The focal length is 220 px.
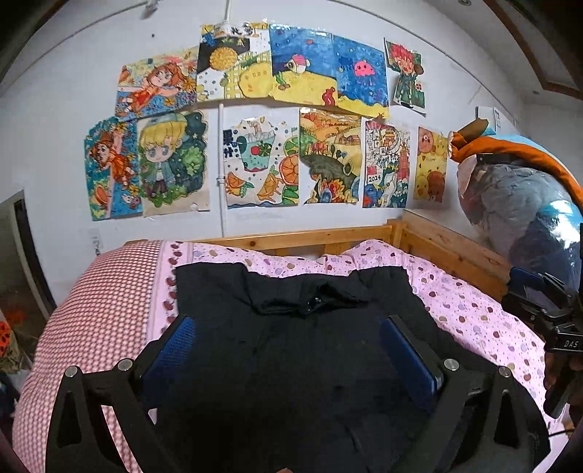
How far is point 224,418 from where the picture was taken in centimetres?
19.8

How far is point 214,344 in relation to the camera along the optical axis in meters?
0.288

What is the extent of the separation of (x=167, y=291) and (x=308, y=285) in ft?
0.836

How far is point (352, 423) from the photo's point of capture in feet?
0.656

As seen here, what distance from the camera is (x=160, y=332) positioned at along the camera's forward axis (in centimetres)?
29.4

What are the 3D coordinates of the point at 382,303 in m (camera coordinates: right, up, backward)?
(0.199, -0.105, -0.434)

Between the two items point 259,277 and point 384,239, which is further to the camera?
point 384,239

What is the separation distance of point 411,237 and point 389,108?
1.832ft

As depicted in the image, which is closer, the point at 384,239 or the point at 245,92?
the point at 245,92

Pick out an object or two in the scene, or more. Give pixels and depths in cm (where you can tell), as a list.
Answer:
- pink dotted bedcover (474, 309): 37.5 cm
- red-checked cover (91, 309)
- large black garment (292, 328): 34.0 cm

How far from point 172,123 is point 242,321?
0.666 m

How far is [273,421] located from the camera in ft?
0.657

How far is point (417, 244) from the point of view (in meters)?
0.805

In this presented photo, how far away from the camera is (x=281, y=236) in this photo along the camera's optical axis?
0.778 metres

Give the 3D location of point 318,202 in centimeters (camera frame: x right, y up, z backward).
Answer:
(11.4, 19.1, -82.9)

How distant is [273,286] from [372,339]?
20.2 cm

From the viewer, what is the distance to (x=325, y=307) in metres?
0.394
